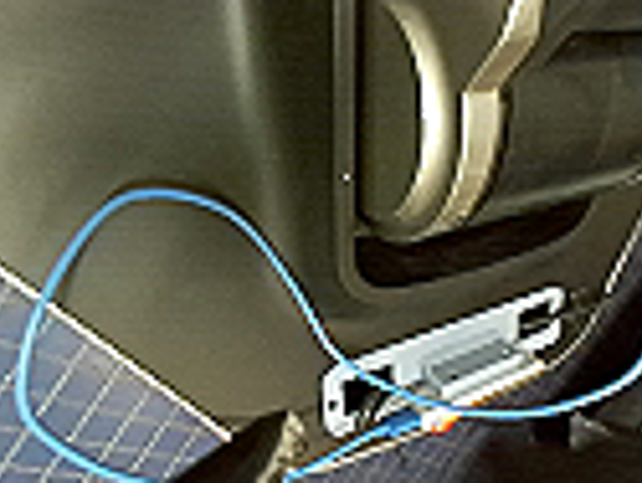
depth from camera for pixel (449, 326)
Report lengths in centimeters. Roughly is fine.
32cm.
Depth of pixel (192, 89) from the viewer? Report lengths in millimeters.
212mm.
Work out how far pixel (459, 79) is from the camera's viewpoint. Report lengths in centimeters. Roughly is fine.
17cm.
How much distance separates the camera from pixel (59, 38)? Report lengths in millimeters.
187mm.
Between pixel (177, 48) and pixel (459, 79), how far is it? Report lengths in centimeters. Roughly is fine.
12cm.
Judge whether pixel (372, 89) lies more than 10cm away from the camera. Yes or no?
Yes.
